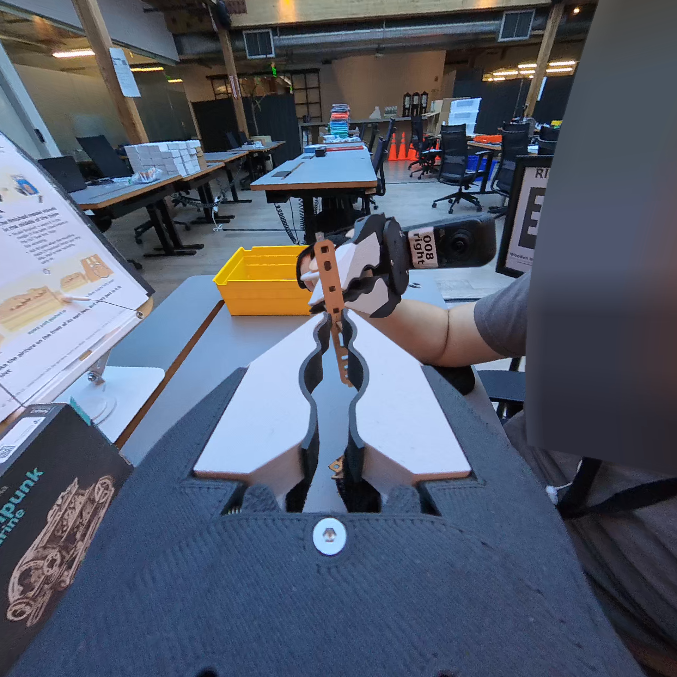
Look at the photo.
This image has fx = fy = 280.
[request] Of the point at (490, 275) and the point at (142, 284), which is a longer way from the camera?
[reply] the point at (490, 275)
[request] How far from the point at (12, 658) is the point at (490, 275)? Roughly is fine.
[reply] 113 inches
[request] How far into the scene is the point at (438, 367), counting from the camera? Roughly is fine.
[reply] 20 inches
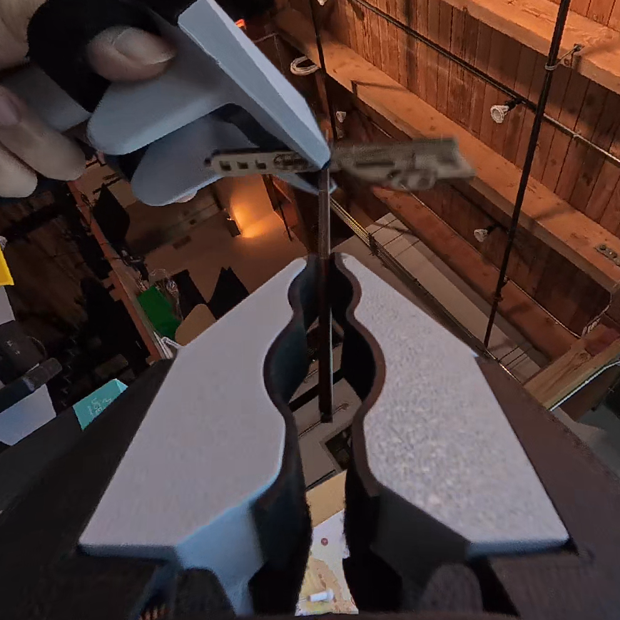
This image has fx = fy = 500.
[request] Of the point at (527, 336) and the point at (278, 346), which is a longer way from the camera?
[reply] the point at (527, 336)
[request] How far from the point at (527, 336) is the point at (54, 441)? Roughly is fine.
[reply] 181 inches
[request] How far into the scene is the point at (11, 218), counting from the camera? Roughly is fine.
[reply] 168 inches
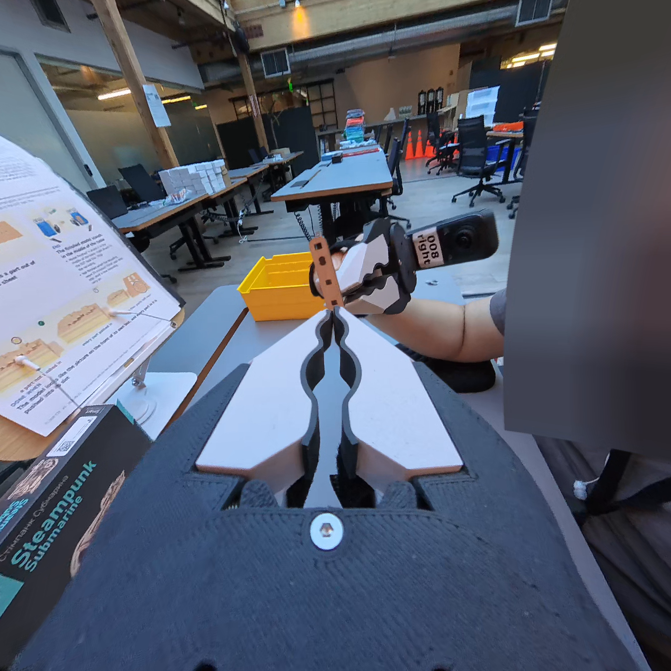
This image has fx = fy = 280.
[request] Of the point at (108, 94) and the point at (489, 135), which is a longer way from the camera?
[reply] the point at (108, 94)
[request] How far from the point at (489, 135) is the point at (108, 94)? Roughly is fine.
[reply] 237 inches
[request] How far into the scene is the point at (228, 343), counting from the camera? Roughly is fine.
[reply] 27 inches
